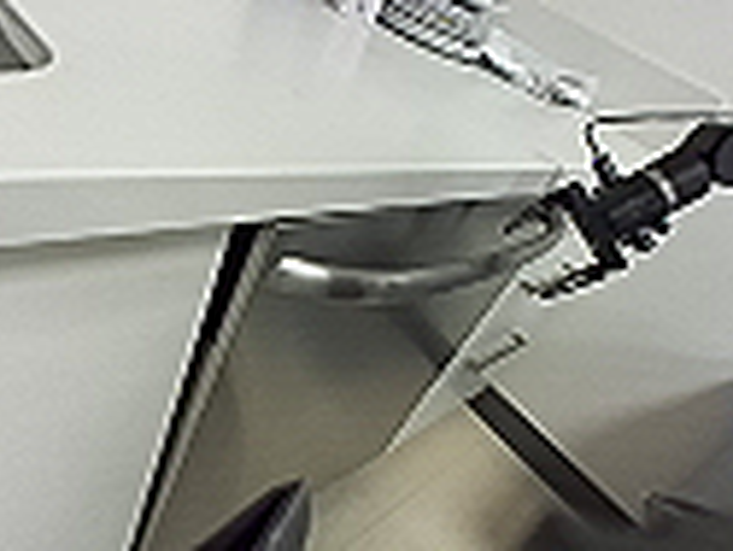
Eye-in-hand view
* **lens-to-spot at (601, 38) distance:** 120 centimeters
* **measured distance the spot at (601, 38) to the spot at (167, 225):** 121 centimeters
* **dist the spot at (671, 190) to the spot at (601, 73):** 74 centimeters
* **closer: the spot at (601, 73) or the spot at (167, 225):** the spot at (167, 225)
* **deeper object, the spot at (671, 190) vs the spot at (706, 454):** the spot at (706, 454)
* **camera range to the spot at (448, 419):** 152 centimeters
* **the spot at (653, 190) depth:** 61 centimeters
